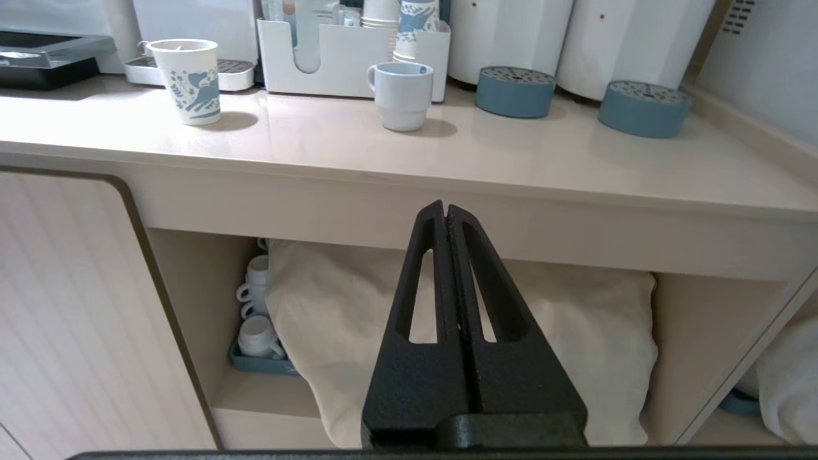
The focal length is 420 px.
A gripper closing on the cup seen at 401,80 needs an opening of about 7cm.
